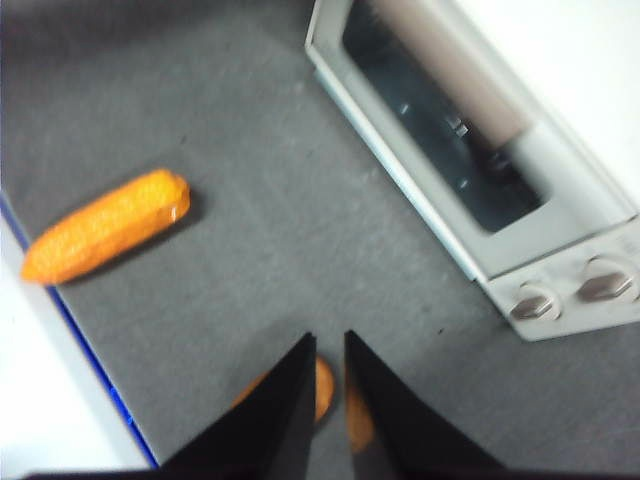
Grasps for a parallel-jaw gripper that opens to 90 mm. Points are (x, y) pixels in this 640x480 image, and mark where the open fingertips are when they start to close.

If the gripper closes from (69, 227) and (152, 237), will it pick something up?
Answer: No

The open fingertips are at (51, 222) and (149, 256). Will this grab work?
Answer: Yes

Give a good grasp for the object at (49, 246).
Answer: [[92, 201], [131, 264]]

